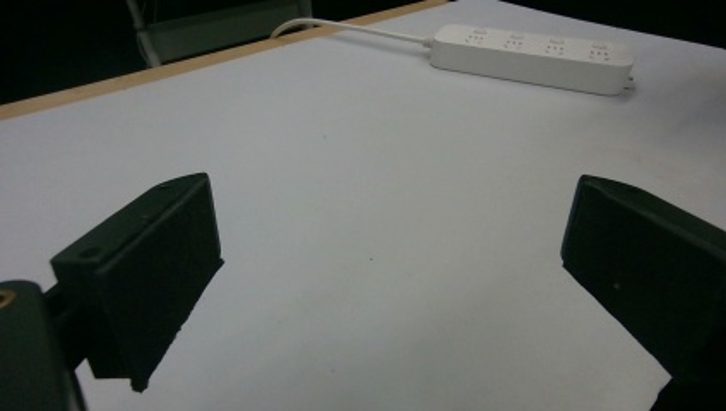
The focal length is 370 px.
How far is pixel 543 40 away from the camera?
0.411 meters

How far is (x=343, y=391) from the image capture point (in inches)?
6.60

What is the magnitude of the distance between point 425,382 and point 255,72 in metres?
0.398

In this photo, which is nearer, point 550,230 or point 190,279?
point 190,279

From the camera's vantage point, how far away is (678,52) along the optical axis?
45.6 centimetres

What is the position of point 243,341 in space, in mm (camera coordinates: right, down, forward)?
(-60, 69, 187)

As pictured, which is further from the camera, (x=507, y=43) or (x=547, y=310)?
(x=507, y=43)

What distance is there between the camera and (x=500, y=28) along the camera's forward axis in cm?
54.9

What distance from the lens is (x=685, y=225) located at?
0.068m

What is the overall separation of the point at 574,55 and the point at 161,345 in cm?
43.6

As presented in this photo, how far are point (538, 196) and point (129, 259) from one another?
0.260m

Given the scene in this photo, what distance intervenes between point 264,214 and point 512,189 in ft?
0.585

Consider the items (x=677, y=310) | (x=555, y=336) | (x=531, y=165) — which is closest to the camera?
(x=677, y=310)

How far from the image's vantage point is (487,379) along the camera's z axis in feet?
0.556

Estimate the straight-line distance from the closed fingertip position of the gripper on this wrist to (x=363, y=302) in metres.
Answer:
0.105

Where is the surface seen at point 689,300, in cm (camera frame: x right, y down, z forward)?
(5.7, 1.6, 6.4)

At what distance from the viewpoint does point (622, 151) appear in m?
0.302

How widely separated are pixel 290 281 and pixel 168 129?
0.229 metres

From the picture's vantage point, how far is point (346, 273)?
0.218m

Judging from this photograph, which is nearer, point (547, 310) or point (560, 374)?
point (560, 374)

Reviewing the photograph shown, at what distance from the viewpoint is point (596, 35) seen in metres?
0.518

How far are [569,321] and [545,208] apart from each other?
8.9cm

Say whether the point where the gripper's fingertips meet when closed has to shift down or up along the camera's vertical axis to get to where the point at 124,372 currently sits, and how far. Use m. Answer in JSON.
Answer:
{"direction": "down", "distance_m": 0.027}

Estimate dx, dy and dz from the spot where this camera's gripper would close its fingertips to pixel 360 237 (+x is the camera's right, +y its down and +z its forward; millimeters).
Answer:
(-12, 18, 128)

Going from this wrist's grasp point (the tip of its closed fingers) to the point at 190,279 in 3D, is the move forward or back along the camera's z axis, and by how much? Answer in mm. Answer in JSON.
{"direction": "back", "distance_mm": 32}

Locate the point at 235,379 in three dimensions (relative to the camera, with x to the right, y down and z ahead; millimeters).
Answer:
(-60, 81, 173)

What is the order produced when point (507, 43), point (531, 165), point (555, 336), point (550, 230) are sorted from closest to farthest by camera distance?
1. point (555, 336)
2. point (550, 230)
3. point (531, 165)
4. point (507, 43)
